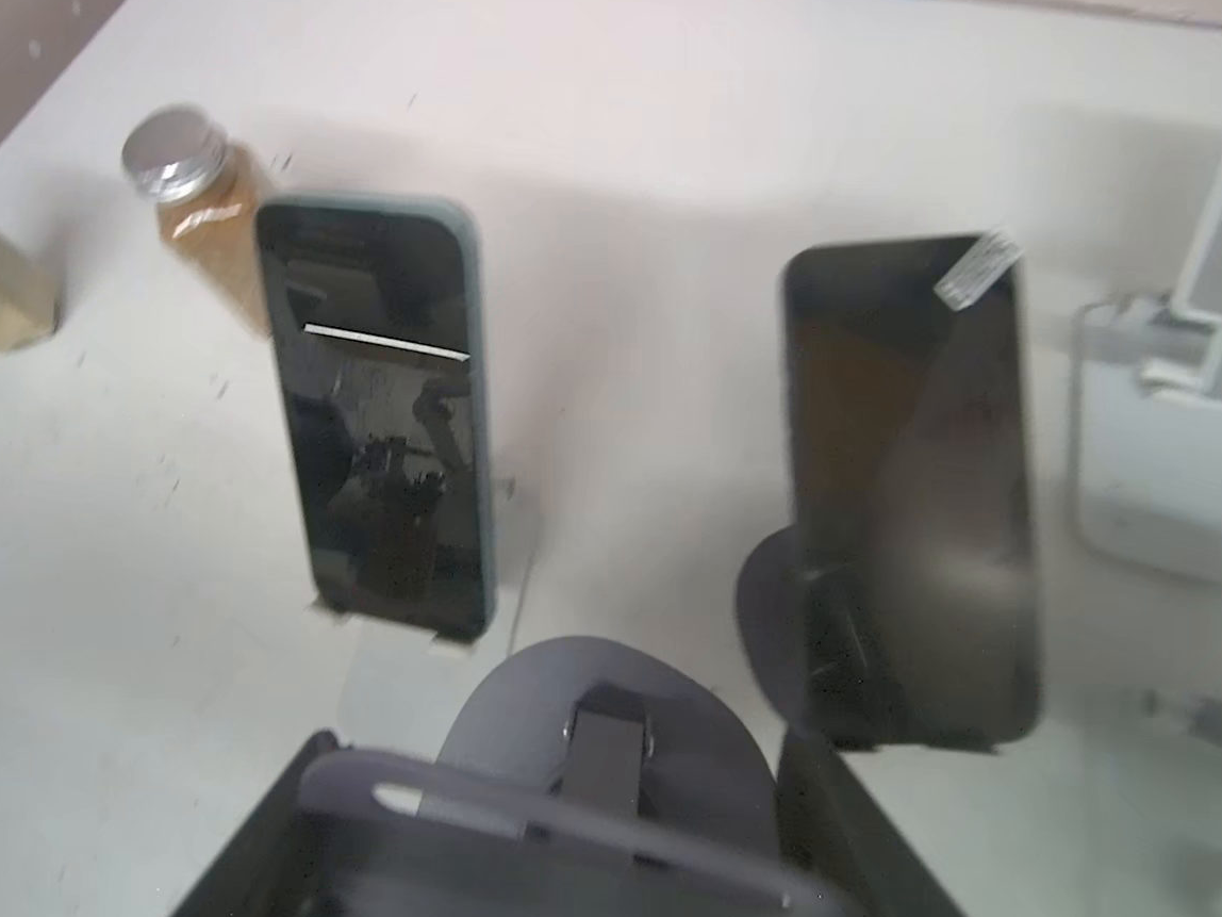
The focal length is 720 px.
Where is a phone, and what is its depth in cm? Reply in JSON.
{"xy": [372, 285], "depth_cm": 21.2}
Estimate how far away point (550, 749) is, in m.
0.167
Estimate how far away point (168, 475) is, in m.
0.373
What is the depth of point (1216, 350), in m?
0.251
